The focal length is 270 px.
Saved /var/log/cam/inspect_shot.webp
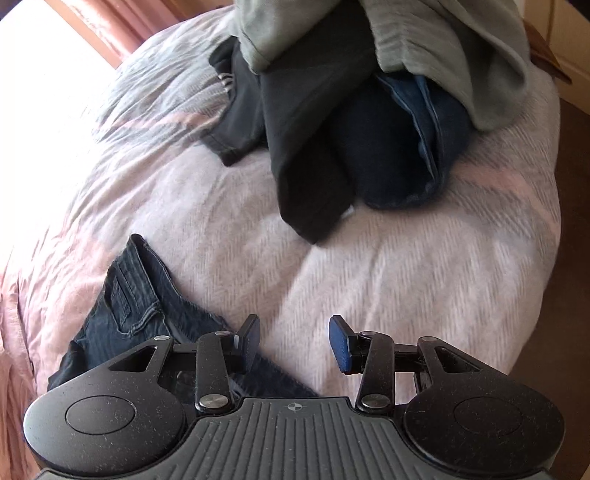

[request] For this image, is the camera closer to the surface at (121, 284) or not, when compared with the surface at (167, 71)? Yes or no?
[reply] yes
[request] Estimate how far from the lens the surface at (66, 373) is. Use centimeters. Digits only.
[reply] 35.6
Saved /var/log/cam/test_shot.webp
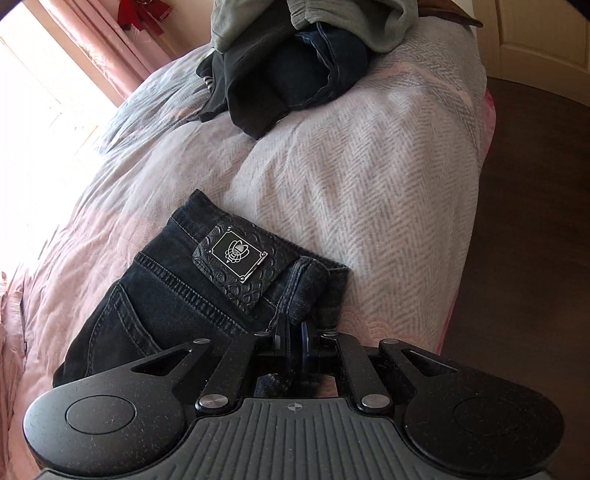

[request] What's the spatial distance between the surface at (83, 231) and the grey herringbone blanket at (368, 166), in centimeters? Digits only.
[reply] 59.8
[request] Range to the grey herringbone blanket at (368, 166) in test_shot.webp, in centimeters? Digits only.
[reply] 19.8
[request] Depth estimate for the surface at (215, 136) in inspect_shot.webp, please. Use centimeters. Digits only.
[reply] 37.4
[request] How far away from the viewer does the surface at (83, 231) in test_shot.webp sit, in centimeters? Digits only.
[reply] 49.0
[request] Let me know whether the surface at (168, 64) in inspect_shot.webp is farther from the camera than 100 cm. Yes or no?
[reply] no
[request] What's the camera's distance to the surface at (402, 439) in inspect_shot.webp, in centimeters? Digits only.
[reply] 4.6
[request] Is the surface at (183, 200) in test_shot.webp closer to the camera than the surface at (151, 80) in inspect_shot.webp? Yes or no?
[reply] yes
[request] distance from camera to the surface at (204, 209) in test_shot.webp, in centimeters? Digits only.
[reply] 24.2
